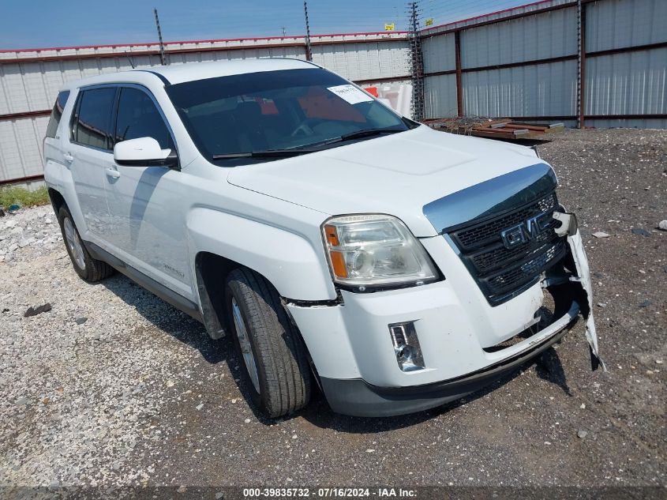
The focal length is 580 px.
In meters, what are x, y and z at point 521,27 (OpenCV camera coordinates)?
(4.52, -5.36, 13.84)

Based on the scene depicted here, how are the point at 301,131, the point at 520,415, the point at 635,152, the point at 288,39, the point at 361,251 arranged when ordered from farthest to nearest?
the point at 288,39 → the point at 635,152 → the point at 301,131 → the point at 520,415 → the point at 361,251

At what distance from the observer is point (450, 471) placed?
2.65 meters

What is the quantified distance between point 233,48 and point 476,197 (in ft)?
42.4

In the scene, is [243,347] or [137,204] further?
[137,204]

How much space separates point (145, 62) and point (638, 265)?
12.2 metres

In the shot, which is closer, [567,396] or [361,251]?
[361,251]

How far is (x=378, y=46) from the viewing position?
16578mm

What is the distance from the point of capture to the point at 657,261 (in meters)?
4.60

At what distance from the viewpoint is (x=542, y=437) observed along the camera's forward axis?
279 cm

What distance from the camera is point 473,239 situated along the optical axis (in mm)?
2553

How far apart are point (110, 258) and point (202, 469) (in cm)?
248

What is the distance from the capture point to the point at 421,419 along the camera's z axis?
120 inches

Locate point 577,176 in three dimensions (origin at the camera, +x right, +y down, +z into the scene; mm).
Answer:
(3183, -958, 7508)

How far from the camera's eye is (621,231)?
17.5ft

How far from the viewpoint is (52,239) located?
26.5 feet

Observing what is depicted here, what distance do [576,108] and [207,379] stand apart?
11815mm

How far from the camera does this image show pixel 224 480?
2.78m

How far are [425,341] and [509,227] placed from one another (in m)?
0.68

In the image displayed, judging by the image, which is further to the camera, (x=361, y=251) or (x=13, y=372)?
(x=13, y=372)

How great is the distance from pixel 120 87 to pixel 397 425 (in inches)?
125

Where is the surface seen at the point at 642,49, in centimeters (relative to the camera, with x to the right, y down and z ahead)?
(616, -399, 1146)

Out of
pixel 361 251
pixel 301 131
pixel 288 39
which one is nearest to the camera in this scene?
pixel 361 251
